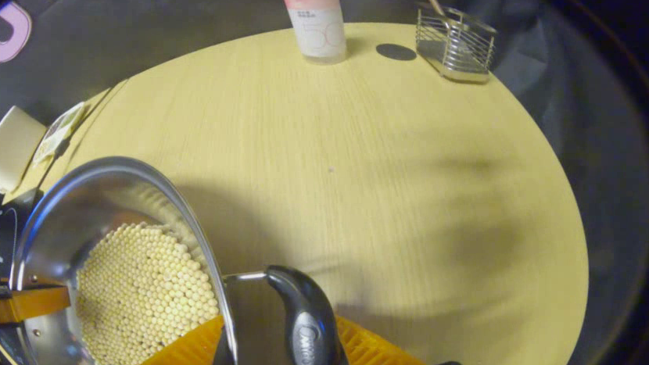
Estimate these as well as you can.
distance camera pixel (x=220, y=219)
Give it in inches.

I'd estimate 7.5 in.

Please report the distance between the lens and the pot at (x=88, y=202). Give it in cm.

Estimated at 15.0 cm.

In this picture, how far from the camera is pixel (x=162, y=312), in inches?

It's 5.6 in away.

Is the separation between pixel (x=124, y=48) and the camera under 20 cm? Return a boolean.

false

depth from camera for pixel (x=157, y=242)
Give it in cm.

Roughly 17.2 cm from the viewpoint.

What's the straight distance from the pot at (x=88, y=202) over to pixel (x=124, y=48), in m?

That's roughly 0.397 m.

